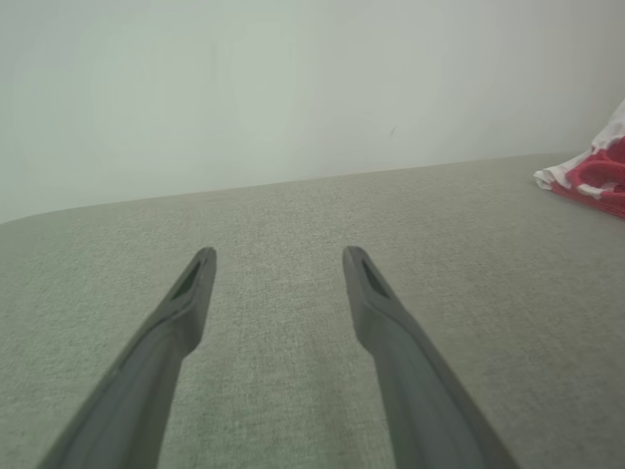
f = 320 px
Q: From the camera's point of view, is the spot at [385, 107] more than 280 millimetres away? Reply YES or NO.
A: YES
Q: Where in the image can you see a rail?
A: I don't see the rail anywhere in the frame.
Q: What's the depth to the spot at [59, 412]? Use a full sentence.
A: The distance from the camera to the spot at [59, 412] is 142 millimetres.
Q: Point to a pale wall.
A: [183, 98]
